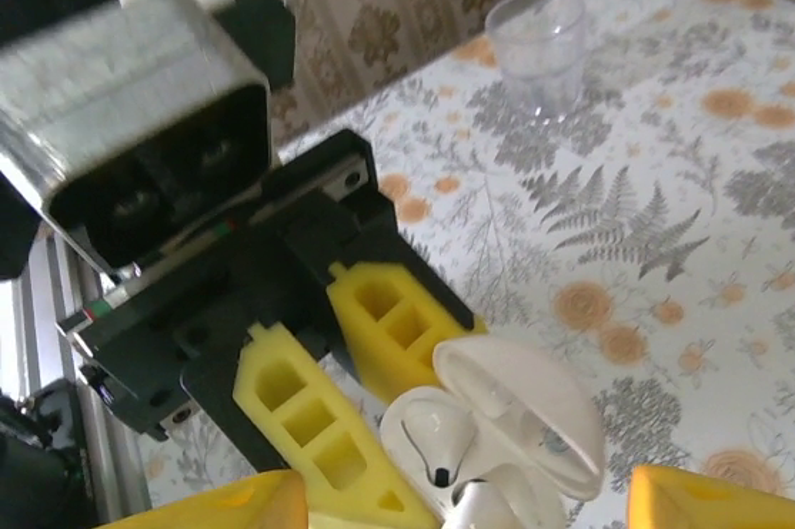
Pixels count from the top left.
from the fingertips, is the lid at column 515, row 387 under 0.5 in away no
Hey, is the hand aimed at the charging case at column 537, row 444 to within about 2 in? yes
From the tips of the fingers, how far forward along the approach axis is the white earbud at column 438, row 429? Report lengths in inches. about 1.1 in
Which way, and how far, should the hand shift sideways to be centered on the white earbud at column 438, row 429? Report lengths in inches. left 0.2 in
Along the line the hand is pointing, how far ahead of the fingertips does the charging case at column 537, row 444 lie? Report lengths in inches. about 1.0 in
